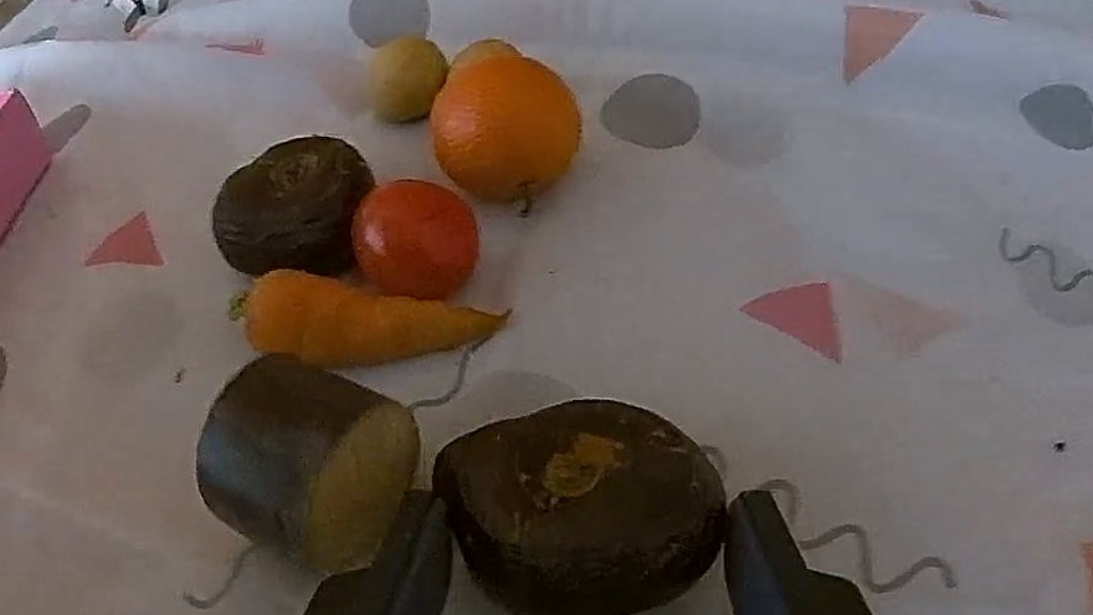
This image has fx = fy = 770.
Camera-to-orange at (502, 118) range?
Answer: About 18.4 cm.
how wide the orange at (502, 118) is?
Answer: About 3.8 cm.
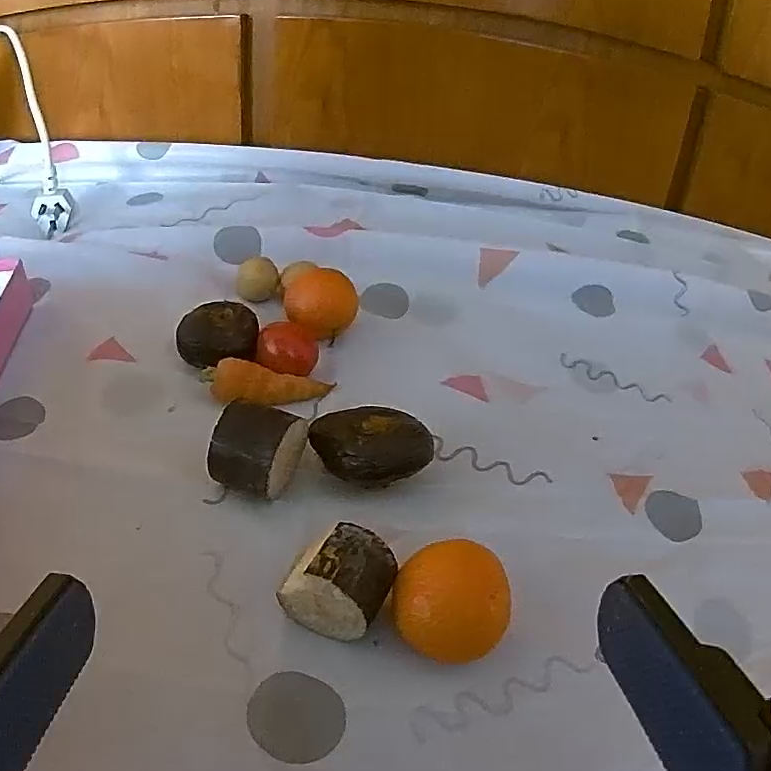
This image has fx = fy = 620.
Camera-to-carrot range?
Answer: About 27.6 cm.
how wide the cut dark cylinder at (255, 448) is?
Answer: About 3.4 cm.
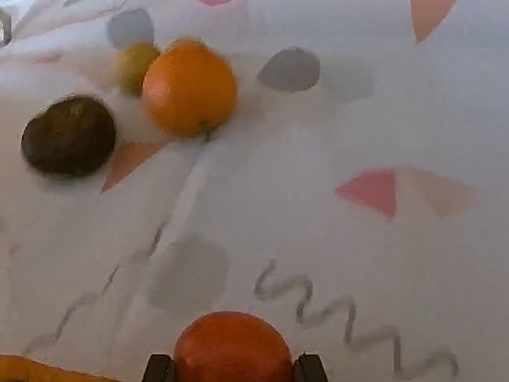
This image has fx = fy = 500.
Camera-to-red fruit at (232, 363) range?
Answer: About 11.3 cm.
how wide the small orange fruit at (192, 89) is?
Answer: About 3.8 cm.
